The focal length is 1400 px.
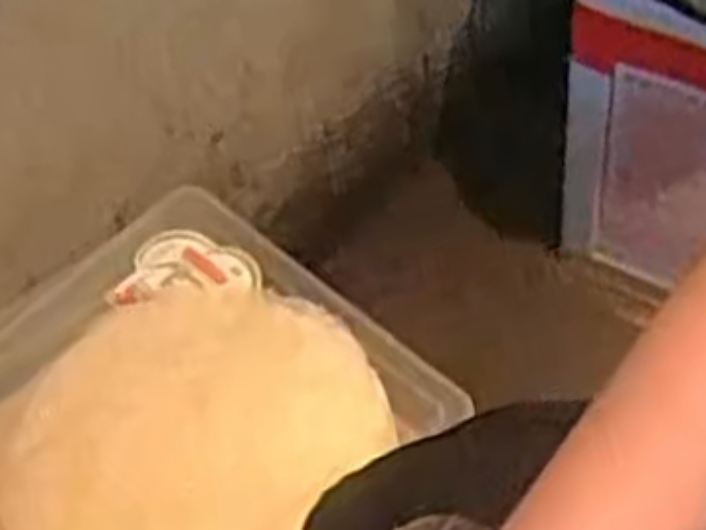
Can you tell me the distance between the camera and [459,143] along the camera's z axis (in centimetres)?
143.3

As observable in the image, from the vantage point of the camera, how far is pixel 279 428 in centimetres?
90.7

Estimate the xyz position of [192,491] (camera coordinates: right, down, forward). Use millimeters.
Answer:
(-100, 141, 878)

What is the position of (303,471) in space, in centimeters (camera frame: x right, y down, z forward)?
(-3.1, 13.1, 88.9)

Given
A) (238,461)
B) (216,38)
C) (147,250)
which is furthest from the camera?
(216,38)

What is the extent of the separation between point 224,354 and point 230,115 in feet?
0.936

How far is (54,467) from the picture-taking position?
0.882 metres

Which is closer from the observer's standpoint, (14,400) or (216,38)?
(14,400)

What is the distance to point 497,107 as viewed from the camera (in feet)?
4.752

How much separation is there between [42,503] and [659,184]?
1.986 feet

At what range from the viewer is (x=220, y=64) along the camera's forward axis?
3.752ft

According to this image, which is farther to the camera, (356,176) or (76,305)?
(356,176)

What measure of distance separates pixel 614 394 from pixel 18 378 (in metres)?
0.607

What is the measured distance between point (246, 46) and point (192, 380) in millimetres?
352

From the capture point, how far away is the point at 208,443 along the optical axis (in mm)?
899

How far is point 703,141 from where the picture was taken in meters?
1.155

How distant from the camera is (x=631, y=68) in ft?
3.674

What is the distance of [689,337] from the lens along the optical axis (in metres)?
0.429

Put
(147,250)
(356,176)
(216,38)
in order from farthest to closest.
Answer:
(356,176) → (216,38) → (147,250)

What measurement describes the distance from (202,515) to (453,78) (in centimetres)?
66.3

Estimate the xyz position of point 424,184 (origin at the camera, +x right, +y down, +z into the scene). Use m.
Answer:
(0.072, -0.081, 1.413)

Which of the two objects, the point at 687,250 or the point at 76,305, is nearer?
the point at 76,305

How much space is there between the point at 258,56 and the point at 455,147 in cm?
31.3
